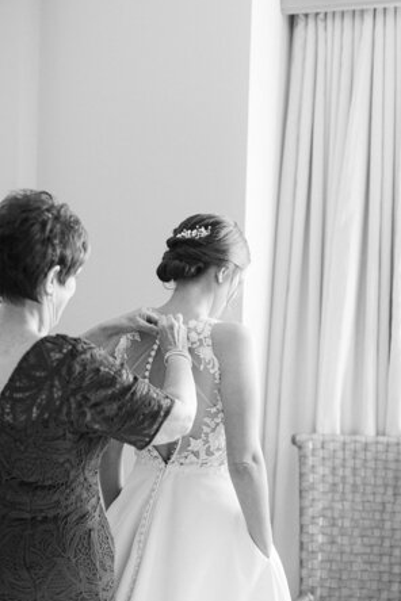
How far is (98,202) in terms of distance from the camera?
3.62m

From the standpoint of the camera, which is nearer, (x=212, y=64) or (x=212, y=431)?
(x=212, y=431)

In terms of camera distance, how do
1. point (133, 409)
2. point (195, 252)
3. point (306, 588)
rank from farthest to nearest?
1. point (306, 588)
2. point (195, 252)
3. point (133, 409)

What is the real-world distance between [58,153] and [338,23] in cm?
102

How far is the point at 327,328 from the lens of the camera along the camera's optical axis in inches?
140

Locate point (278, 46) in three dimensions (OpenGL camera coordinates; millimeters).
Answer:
(257, 838, -3628)

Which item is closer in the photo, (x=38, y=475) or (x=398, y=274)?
(x=38, y=475)

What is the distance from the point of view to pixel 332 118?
362 centimetres

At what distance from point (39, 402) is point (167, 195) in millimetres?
1717

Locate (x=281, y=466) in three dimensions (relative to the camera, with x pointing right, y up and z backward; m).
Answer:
(0.27, -0.55, -3.63)

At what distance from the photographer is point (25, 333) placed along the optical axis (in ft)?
6.40

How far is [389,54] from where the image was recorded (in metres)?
3.55

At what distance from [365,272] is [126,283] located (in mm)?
785

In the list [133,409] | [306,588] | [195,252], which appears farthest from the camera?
[306,588]

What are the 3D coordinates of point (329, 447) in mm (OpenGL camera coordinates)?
(405, -460, -3415)

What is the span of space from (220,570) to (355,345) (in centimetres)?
132

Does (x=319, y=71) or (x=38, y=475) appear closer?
(x=38, y=475)

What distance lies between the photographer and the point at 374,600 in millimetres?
3368

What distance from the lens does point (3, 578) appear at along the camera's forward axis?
78.6 inches

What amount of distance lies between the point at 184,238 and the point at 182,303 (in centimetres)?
15

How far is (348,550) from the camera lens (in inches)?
133

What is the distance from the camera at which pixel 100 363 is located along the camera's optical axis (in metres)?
1.90

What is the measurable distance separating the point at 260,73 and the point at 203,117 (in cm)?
23
